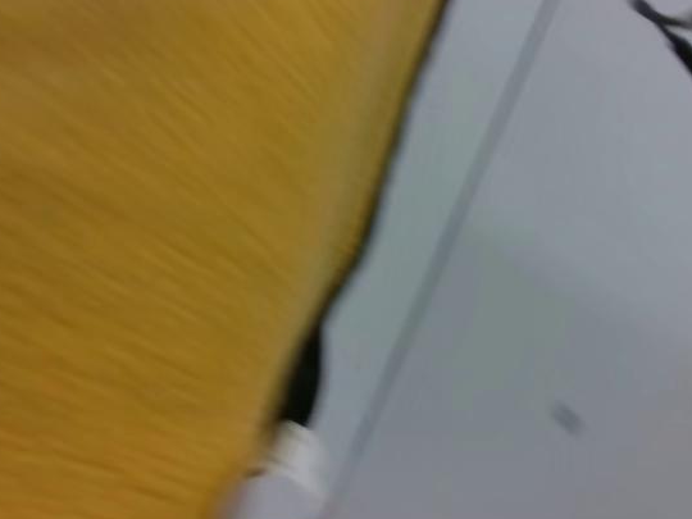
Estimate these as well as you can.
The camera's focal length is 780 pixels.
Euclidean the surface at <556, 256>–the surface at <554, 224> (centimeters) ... 3
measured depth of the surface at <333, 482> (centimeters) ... 80
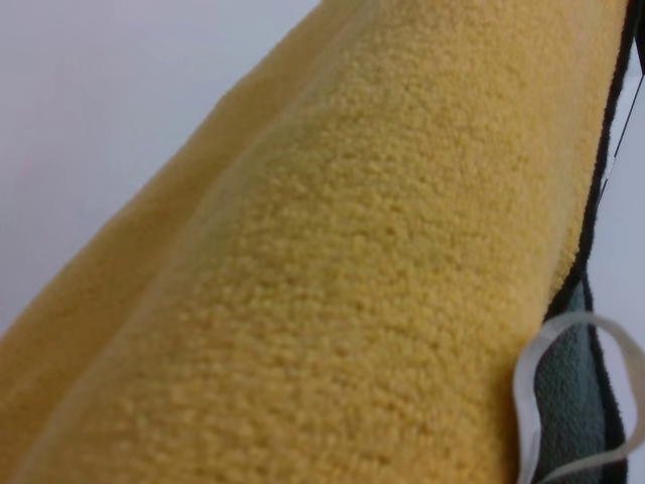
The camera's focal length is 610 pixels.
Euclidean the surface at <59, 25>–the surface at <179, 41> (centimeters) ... 7
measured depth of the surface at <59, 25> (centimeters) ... 30
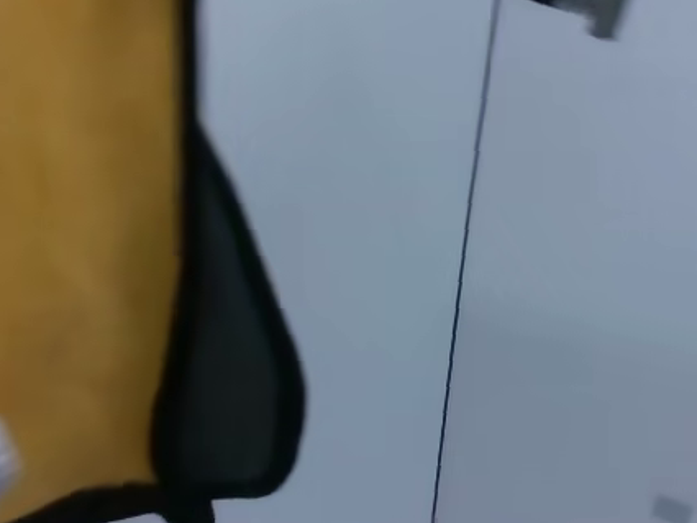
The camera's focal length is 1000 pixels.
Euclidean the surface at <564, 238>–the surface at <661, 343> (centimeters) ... 12
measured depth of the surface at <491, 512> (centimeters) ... 79
